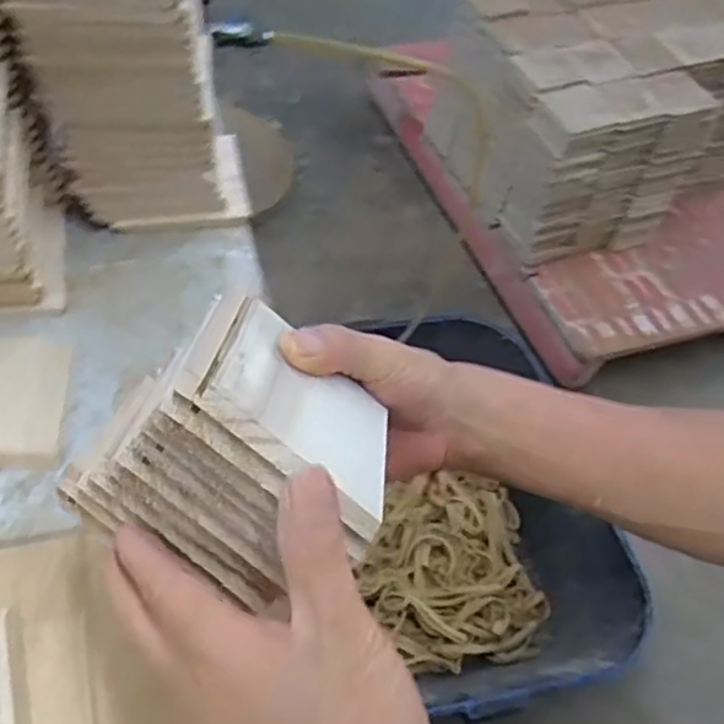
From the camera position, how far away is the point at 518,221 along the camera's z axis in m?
1.388

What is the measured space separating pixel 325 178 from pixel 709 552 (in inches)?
55.01

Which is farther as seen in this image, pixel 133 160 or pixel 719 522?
pixel 133 160

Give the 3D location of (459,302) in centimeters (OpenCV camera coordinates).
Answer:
(19.3, -11.6, 154.8)

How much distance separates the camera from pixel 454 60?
1377 mm

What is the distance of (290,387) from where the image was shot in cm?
30.0

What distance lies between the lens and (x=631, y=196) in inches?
56.33

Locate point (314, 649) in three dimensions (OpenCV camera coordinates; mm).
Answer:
(-15, 89, 222)

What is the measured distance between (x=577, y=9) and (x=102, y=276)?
4.006 ft

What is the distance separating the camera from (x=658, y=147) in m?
1.352

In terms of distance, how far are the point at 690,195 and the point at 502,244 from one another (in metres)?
0.487

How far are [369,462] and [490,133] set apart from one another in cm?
118.7

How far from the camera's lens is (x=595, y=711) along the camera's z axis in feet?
3.454

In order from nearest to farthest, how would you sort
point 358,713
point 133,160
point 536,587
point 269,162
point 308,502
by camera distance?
point 358,713 < point 308,502 < point 133,160 < point 536,587 < point 269,162

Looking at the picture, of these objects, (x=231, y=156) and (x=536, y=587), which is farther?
(x=536, y=587)

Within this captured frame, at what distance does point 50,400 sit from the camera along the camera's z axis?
1.425ft

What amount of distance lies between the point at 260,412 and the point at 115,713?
0.187 meters

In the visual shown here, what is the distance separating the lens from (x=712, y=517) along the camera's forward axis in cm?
38.2

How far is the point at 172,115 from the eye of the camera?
47.4 centimetres

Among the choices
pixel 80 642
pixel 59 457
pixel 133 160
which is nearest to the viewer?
pixel 80 642

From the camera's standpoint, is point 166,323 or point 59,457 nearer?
point 59,457

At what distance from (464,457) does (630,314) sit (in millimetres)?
1130

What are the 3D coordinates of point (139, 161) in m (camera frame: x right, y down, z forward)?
(-0.150, -0.133, 0.495)
